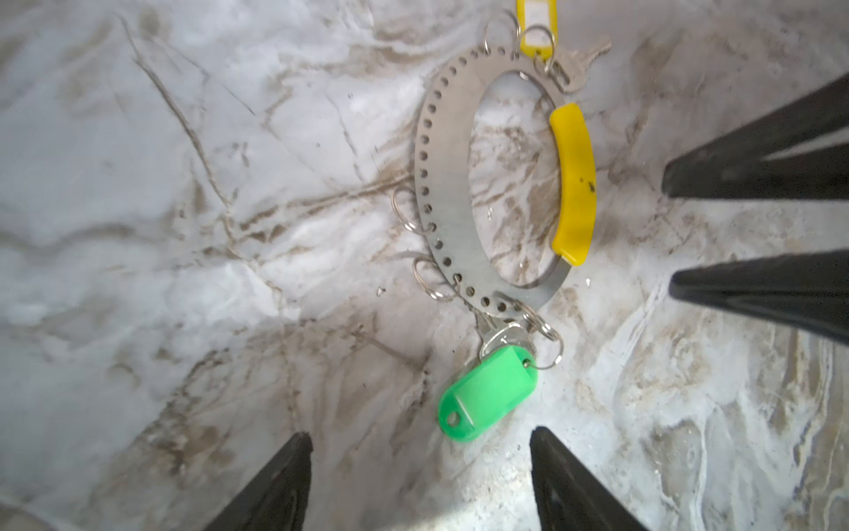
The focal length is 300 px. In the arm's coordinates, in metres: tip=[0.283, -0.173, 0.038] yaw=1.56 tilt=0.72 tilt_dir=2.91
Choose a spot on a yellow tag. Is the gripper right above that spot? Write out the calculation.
Yellow tag: at (535, 45)
Going straight down, the gripper lands at: (402, 430)
Offset right in the image: about 0.074 m
Offset up in the image: about 0.187 m
Image right, in the arm's axes = (cos(yaw), sin(yaw)) = (cos(1.56), sin(1.56)) = (0.011, 1.000)
Image up, in the arm's axes = (-sin(yaw), cos(yaw)) = (-1.000, 0.011)
Move = offset right * image right + offset up * image up = 0.074 * (0.011, 1.000) + 0.187 * (-1.000, 0.011) = (-0.186, 0.076) m
Goal = tip + move = (0.283, -0.173) + (-0.186, 0.076) = (0.097, -0.097) m
Length of the move = sqrt((-0.186)^2 + 0.076^2) = 0.201 m
Lined up (within 0.02 m)? 0.201 >= 0.02, so no
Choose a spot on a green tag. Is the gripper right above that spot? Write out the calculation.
Green tag: at (499, 382)
Going straight down, the gripper lands at: (402, 430)
Offset right in the image: about 0.042 m
Offset up in the image: about 0.016 m
Image right, in the arm's axes = (cos(yaw), sin(yaw)) = (cos(1.56), sin(1.56)) = (0.011, 1.000)
Image up, in the arm's axes = (-sin(yaw), cos(yaw)) = (-1.000, 0.011)
Move = offset right * image right + offset up * image up = 0.042 * (0.011, 1.000) + 0.016 * (-1.000, 0.011) = (-0.016, 0.042) m
Goal = tip + move = (0.283, -0.173) + (-0.016, 0.042) = (0.267, -0.131) m
Length of the move = sqrt((-0.016)^2 + 0.042^2) = 0.045 m
Lined up (within 0.02 m)? 0.045 >= 0.02, so no
